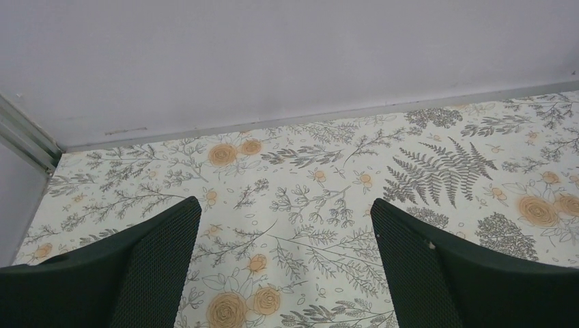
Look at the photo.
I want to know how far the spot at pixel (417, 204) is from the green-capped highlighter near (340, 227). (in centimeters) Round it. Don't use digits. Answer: green-capped highlighter not visible
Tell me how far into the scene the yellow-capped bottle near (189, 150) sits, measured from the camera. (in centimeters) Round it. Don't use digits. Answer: not in view
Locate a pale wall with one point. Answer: (273, 55)
